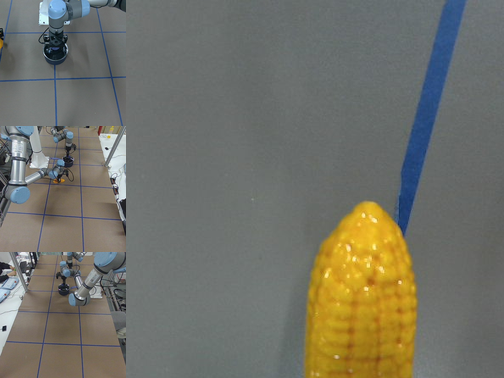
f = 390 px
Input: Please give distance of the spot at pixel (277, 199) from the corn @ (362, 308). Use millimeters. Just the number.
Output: 95
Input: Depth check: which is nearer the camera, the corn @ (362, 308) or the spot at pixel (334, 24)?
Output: corn @ (362, 308)
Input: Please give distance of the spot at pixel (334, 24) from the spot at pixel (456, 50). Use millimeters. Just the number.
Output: 63
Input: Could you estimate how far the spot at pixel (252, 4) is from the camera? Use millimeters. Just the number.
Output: 205
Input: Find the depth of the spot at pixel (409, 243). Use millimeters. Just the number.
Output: 208
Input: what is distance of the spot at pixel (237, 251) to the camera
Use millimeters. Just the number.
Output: 221
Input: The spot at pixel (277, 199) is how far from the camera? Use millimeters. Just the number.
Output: 215
